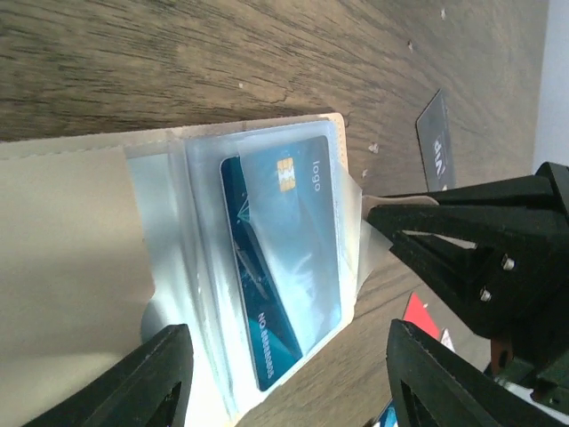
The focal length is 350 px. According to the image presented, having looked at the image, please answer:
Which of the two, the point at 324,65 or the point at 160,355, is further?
the point at 324,65

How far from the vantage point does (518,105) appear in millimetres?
475

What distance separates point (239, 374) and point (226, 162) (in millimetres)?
72

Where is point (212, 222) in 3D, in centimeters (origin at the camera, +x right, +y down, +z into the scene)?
(-2.2, 0.2, 10.3)

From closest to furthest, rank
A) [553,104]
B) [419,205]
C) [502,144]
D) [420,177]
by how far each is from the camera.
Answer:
[419,205] < [420,177] < [502,144] < [553,104]

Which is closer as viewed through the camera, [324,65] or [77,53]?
[77,53]

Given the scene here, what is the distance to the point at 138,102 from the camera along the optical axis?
9.2 centimetres

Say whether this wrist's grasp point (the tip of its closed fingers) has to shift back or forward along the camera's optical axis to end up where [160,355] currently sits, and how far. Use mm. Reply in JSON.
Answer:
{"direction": "back", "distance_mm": 21}

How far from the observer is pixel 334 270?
151 mm

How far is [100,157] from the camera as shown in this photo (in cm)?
8.3

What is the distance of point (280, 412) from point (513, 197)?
0.458 feet

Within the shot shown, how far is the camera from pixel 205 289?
0.344ft

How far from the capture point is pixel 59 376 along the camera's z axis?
7.9 centimetres

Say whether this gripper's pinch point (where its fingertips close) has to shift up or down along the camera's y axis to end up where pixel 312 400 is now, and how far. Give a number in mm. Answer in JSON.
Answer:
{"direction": "down", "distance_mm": 54}

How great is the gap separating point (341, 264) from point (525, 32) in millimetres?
508

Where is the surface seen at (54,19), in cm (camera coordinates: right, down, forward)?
(-5.2, -4.4, 7.6)

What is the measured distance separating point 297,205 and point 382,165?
0.09m

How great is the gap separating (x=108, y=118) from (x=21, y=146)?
0.02 metres

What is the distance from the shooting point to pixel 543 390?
0.14m

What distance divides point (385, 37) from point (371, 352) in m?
0.18

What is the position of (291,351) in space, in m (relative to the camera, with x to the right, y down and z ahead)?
(0.001, 0.053, 0.135)

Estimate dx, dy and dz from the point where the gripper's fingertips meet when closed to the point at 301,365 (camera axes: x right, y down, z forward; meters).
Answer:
(0.005, 0.027, 0.049)

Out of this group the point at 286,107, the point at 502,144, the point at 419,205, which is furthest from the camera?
the point at 502,144

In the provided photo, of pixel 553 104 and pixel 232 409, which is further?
pixel 553 104

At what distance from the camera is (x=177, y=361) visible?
8.3 cm

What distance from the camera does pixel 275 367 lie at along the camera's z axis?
0.13 m

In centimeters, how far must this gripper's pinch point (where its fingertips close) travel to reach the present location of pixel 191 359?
2.8
